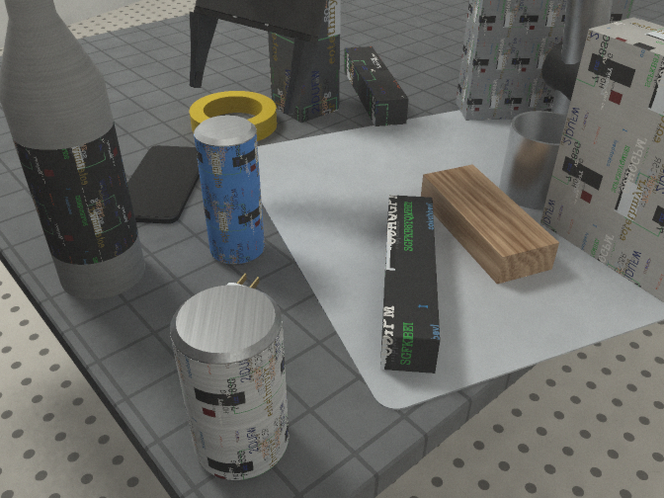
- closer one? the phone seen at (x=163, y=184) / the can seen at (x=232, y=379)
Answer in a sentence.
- In this photo, of the phone seen at (x=163, y=184) and the can seen at (x=232, y=379), the one closer to the camera is the can.
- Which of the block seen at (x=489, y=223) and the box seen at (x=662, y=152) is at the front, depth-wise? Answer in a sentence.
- Checking the block seen at (x=489, y=223) against the box seen at (x=662, y=152), the one with less depth is the box.
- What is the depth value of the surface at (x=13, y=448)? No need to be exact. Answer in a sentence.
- Relative to the camera, the surface at (x=13, y=448) sits at a depth of 117 cm.
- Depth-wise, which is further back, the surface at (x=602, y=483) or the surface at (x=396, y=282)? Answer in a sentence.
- Between the surface at (x=602, y=483) and the surface at (x=396, y=282), the more distant from the lens is the surface at (x=602, y=483).
